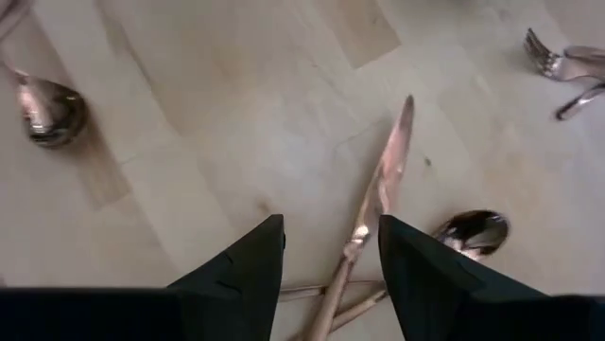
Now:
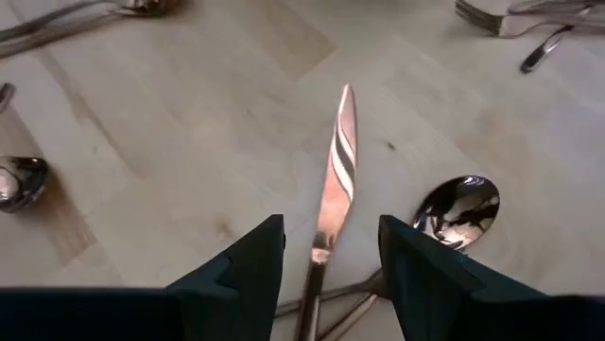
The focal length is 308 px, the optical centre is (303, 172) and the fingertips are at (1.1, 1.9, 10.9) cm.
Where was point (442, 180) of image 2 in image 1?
[468, 208]
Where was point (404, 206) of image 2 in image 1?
[426, 220]
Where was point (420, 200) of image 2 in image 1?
[444, 219]
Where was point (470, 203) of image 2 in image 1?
[490, 236]
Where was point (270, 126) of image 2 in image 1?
[321, 113]
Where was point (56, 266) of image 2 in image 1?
[88, 210]
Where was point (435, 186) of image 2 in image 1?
[460, 211]
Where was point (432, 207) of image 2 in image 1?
[455, 230]
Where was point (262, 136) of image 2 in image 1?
[310, 122]
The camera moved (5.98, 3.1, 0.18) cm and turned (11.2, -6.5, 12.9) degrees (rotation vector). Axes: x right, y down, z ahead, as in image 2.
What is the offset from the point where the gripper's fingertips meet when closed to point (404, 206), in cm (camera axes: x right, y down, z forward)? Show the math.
Match in image 1: (426, 220)
Lens distortion: small
Corrected for the turn = (426, 220) rotated by (-11.2, 6.5, -12.9) degrees = (491, 252)
Disparity in x = 491 - 404 = 87 px
Pixels from centre = 491 - 303 = 188 px
Depth = (focal length * move right - pixels from centre * move ahead) / disparity = (308 * 5.98 - 188 * 0.18) / 87 = (1841.84 - 33.84) / 87 = 1808 / 87 = 20.8 cm
Right of the camera = (x - centre x) * depth / focal length = (404 - 303) * 20.8 / 308 = 6.8 cm
Down from the camera = (y - centre y) * depth / focal length = (206 - 172) * 20.8 / 308 = 2.3 cm
From the fingertips = (right, down, depth) - fingertips = (6.8, 2.3, 20.8) - (1.1, 1.9, 10.9) = (5.7, 0.4, 9.9) cm
If I closed now, would that point be between the fingertips? no
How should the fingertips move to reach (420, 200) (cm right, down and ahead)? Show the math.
Match in image 1: (444, 219)
Lens distortion: small
Corrected for the turn = (444, 219) rotated by (-11.2, 6.5, -12.9) degrees = (511, 247)
Disparity in x = 511 - 420 = 91 px
Pixels from centre = 511 - 303 = 208 px
Depth = (focal length * move right - pixels from centre * move ahead) / disparity = (308 * 5.98 - 208 * 0.18) / 91 = (1841.84 - 37.44) / 91 = 1804.4 / 91 = 19.8 cm
Right of the camera = (x - centre x) * depth / focal length = (420 - 303) * 19.8 / 308 = 7.5 cm
Down from the camera = (y - centre y) * depth / focal length = (200 - 172) * 19.8 / 308 = 1.8 cm
From the fingertips = (right, down, depth) - fingertips = (7.5, 1.8, 19.8) - (1.1, 1.9, 10.9) = (6.4, -0.1, 8.9) cm
If I closed now, would that point be between the fingertips? no
